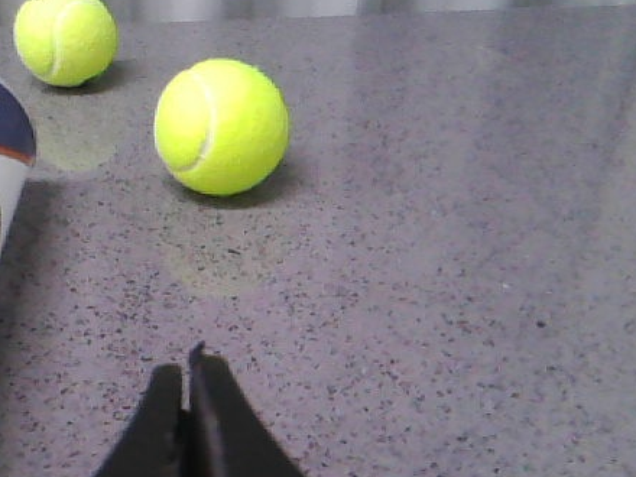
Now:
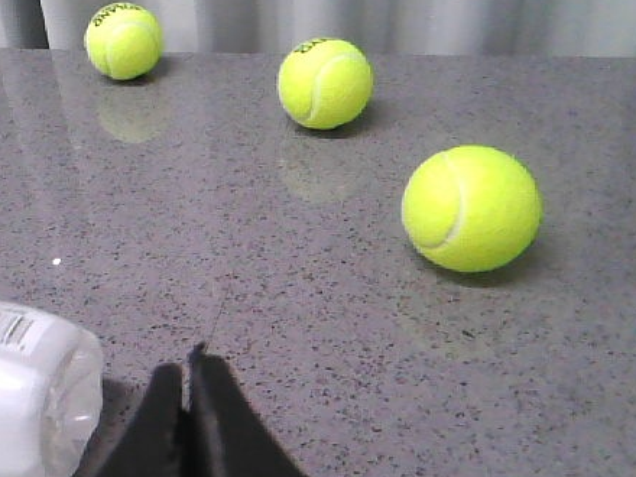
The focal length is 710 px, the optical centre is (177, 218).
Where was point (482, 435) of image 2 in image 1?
[257, 343]
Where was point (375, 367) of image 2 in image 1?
[141, 298]
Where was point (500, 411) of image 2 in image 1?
[273, 317]
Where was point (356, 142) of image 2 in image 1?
[106, 96]
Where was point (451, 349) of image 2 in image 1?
[218, 268]
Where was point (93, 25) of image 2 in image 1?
out of view
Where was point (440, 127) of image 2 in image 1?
hidden
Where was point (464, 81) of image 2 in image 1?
[207, 40]
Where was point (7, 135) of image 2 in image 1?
out of view
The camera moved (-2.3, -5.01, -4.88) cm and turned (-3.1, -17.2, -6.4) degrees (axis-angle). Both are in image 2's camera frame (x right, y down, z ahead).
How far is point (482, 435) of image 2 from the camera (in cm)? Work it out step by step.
Match in image 1: (257, 343)
Lens distortion: small
Corrected for the turn = (257, 343) rotated by (3.1, 17.2, 6.4) degrees = (471, 333)
Disparity in y = 333 - 435 = -102 px
Pixels from centre = 333 - 218 = 115 px
Depth = (focal length * move down - pixels from centre * move ahead) / disparity = (710 * (-5.01) - 115 * (-4.88)) / (-102) = (-3557.1 - (-561.2)) / (-102) = -2995.9 / (-102) = 29.4 cm
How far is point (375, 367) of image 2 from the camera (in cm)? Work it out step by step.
Match in image 1: (141, 298)
Lens distortion: small
Corrected for the turn = (141, 298) rotated by (3.1, 17.2, 6.4) degrees = (350, 268)
Disparity in y = 268 - 367 = -99 px
Pixels from centre = 268 - 218 = 50 px
Depth = (focal length * move down - pixels from centre * move ahead) / disparity = (710 * (-5.01) - 50 * (-4.88)) / (-99) = (-3557.1 - (-244)) / (-99) = -3313.1 / (-99) = 33.5 cm
